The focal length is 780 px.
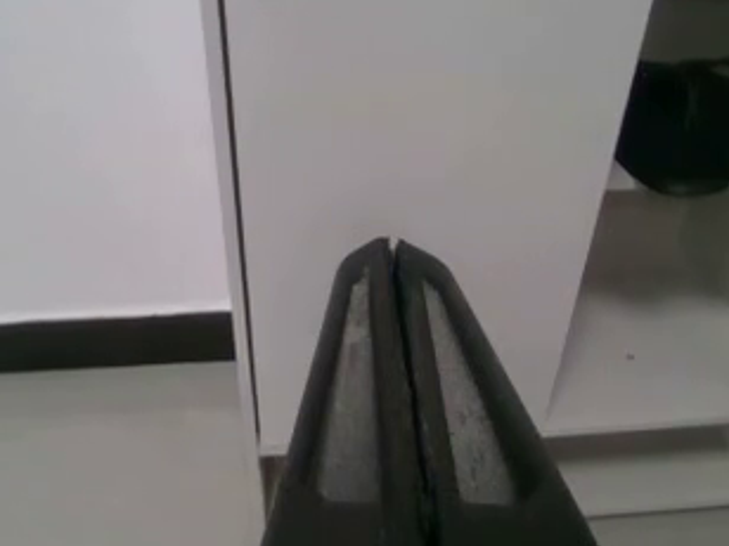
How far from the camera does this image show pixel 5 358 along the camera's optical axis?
92.1 cm

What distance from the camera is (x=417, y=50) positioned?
0.49 meters

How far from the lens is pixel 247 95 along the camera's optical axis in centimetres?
48.8

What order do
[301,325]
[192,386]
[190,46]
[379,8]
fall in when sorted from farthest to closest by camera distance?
[192,386] > [190,46] > [301,325] > [379,8]

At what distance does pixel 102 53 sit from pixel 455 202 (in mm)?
411

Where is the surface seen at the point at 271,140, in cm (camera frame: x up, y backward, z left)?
(8.7, -50.9, 6.2)

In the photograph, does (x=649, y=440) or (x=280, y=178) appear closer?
(x=280, y=178)

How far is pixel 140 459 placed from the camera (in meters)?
0.85

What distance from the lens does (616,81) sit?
52.6 cm

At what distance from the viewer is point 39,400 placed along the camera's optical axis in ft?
2.97

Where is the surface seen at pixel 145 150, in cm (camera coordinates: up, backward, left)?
(13.1, -81.7, 23.5)

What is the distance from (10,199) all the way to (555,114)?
59.5 cm

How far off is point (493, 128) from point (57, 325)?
0.61m

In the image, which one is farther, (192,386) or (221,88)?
(192,386)

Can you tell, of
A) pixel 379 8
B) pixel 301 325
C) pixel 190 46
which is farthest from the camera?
pixel 190 46

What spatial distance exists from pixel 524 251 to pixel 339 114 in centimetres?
18.9

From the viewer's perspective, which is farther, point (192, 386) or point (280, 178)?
point (192, 386)

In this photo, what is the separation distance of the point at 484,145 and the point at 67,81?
45.4 cm

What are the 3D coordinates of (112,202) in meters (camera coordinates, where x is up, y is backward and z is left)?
(0.079, -0.845, 0.281)

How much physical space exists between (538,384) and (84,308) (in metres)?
0.55

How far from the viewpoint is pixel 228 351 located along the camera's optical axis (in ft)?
3.14

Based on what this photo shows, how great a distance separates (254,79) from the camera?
48.3cm

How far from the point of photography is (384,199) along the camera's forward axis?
1.810 feet
